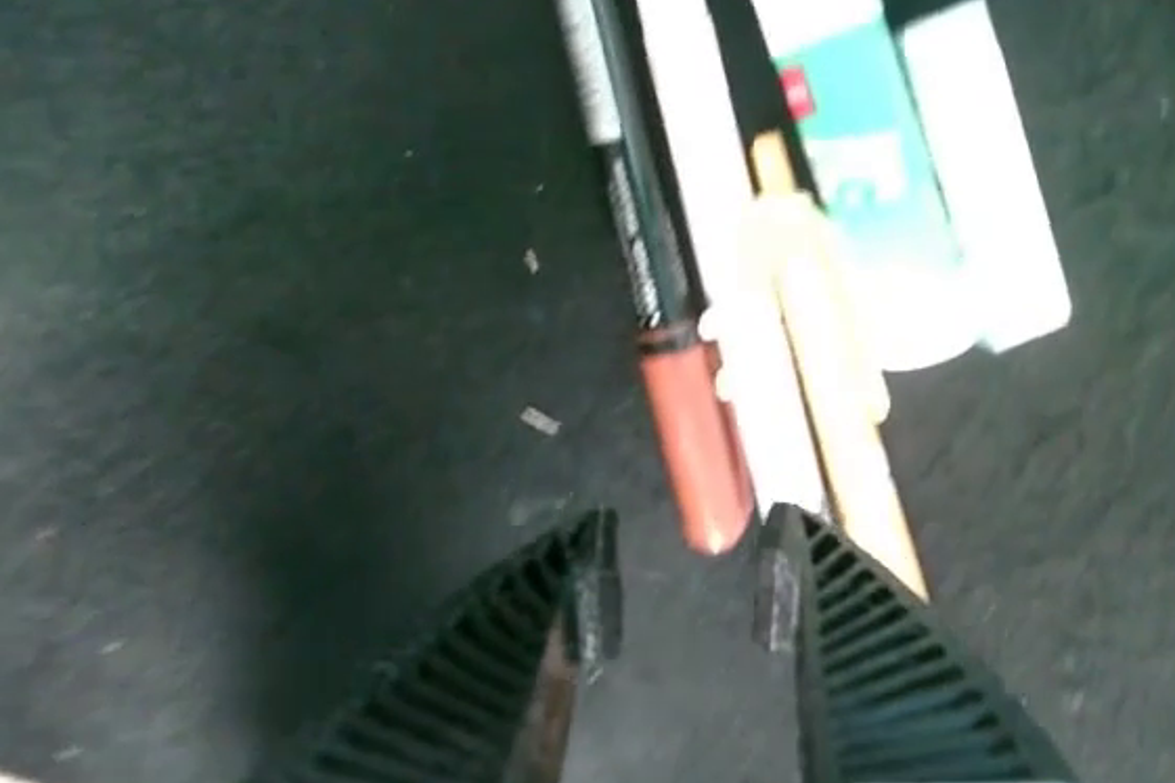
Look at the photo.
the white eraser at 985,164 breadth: 0.7 inches
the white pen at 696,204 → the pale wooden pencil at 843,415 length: 1.9 inches
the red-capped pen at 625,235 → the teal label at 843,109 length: 1.8 inches
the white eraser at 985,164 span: 2.5 inches
